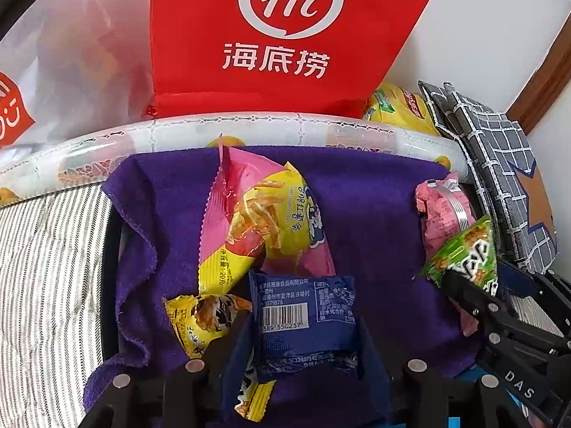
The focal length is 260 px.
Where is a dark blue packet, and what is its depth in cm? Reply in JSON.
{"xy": [302, 316], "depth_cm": 10.9}
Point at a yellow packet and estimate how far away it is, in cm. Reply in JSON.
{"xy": [392, 105], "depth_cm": 28.2}
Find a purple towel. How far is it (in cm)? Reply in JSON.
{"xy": [362, 192], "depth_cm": 23.9}
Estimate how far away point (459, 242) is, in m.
0.155
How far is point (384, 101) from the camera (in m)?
0.276
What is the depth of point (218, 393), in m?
0.065
